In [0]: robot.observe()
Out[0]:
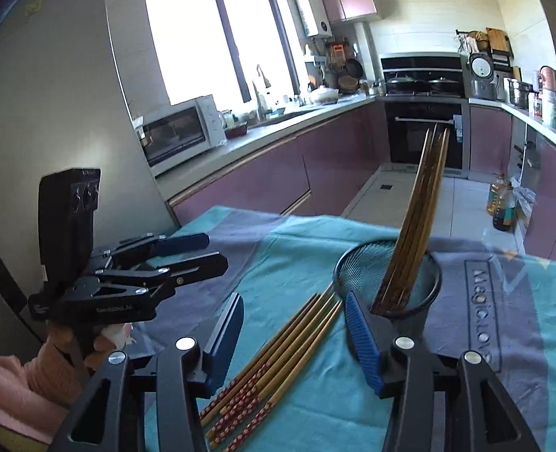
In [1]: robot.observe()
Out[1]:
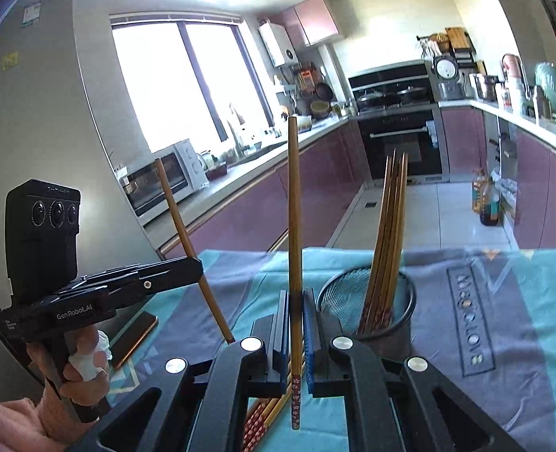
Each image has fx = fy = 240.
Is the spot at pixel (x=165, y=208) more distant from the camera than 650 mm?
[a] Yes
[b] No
[a] Yes
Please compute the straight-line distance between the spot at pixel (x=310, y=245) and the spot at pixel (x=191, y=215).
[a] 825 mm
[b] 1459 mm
[a] 825 mm
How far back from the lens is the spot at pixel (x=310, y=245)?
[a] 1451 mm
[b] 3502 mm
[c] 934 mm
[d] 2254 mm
[a] 1451 mm
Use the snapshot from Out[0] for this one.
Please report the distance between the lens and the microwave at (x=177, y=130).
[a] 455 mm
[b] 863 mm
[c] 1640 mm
[b] 863 mm
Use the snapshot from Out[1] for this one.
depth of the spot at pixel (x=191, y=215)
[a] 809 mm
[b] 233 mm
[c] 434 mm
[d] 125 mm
[a] 809 mm
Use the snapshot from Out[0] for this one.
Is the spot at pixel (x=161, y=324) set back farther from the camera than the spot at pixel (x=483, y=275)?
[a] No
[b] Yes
[b] Yes
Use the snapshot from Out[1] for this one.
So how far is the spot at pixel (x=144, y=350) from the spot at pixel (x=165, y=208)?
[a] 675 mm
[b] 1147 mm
[a] 675 mm
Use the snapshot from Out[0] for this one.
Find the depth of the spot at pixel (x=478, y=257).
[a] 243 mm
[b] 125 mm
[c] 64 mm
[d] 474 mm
[a] 243 mm
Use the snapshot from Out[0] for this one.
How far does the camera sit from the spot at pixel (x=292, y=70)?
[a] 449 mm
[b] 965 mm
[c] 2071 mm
[c] 2071 mm
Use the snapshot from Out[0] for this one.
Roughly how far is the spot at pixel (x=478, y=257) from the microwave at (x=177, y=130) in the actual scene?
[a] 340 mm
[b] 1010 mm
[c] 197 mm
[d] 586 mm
[b] 1010 mm
